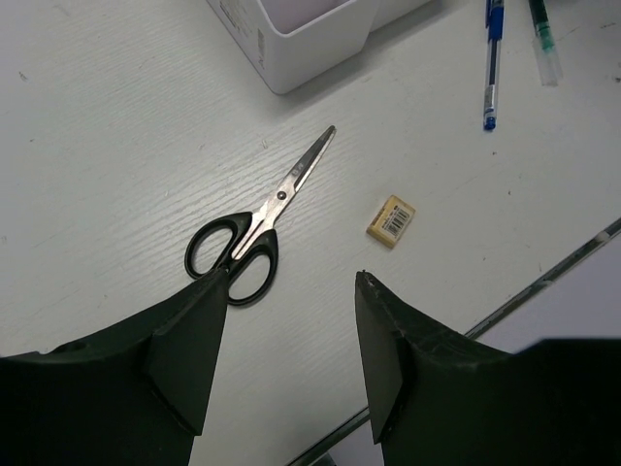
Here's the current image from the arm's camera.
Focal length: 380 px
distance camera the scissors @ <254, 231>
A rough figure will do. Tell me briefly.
The camera is separated from the scissors @ <254, 231> by 28cm.

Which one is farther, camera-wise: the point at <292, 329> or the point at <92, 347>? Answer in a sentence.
As for the point at <292, 329> and the point at <92, 347>, the farther away is the point at <292, 329>.

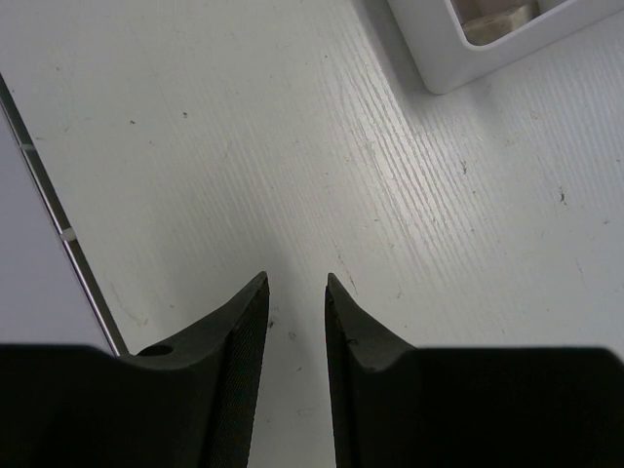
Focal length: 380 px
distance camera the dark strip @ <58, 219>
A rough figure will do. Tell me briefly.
The camera is separated from the dark strip @ <58, 219> by 25cm.

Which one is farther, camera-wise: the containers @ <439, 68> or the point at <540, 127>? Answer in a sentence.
As for the containers @ <439, 68> and the point at <540, 127>, the farther away is the point at <540, 127>.

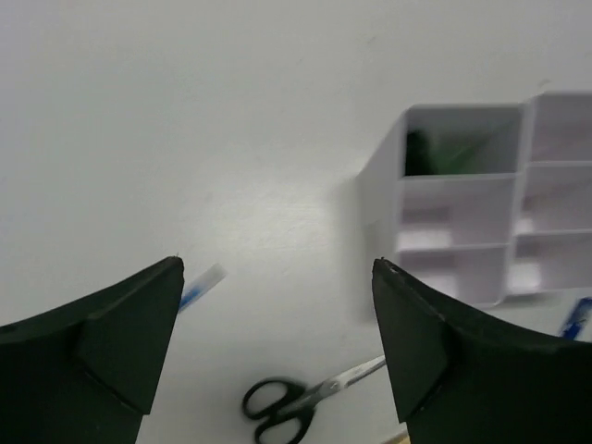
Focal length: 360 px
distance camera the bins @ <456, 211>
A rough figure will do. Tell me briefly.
The camera is separated from the bins @ <456, 211> by 36cm.

